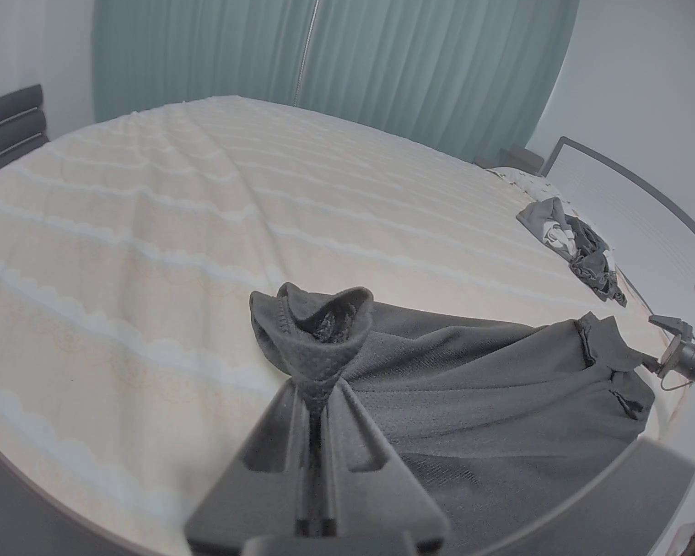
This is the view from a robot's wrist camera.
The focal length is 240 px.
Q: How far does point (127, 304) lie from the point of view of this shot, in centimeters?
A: Roughly 11.6 cm.
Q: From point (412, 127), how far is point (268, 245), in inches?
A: It comes to 62.4 in.
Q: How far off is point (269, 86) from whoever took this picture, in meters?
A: The camera is 1.102 m from point (269, 86).
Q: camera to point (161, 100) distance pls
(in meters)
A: About 0.973 m from the camera.
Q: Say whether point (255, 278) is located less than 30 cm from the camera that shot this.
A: Yes
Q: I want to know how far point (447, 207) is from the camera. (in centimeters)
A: It's 44.9 cm away.
